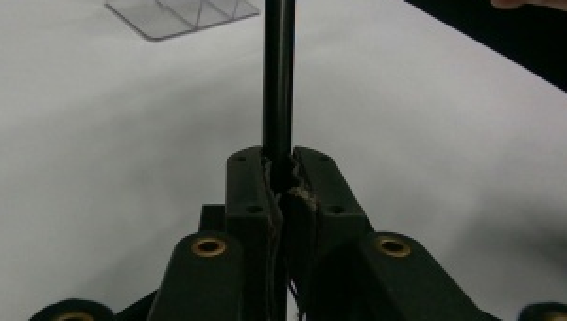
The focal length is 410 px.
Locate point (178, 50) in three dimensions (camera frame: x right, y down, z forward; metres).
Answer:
(-0.074, -0.078, 0.284)

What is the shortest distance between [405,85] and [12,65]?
11.51 inches

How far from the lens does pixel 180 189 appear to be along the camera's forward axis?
199 mm

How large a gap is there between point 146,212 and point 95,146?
0.05 meters

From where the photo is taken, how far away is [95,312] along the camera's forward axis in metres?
0.06

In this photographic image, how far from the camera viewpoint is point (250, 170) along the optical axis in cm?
10.0

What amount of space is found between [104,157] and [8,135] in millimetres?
47

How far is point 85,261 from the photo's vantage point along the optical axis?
0.513 feet

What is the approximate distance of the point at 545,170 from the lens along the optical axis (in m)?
0.34

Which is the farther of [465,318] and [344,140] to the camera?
[344,140]

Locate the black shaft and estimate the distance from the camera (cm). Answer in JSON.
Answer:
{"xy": [276, 57], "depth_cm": 10.3}

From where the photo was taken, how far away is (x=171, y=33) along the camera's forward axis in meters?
0.29

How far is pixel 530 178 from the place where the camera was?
0.32 m

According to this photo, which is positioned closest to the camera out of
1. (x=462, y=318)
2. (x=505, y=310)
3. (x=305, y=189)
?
(x=462, y=318)

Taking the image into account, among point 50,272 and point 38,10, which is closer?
point 50,272

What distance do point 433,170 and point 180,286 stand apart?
0.25 meters

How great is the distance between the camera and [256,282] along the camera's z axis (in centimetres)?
8.0

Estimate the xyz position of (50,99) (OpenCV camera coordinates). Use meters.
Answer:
(-0.126, -0.033, 0.210)
